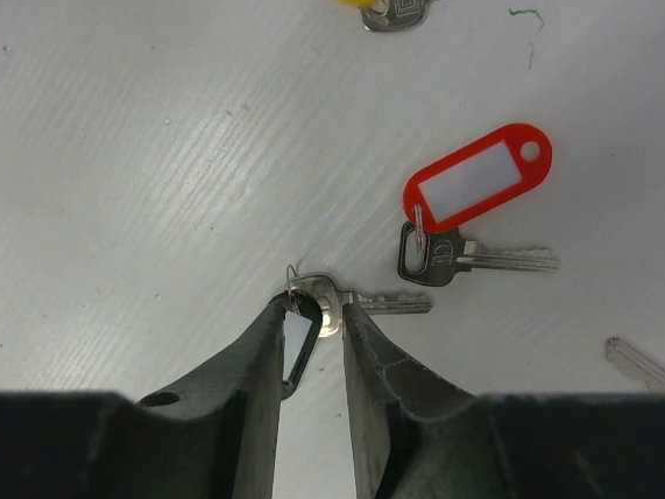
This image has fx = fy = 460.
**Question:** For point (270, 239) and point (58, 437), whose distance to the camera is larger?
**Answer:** point (270, 239)

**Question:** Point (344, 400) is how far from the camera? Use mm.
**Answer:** 177

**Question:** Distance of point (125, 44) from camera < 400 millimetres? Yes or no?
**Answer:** Yes

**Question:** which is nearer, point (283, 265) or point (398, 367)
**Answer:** point (398, 367)

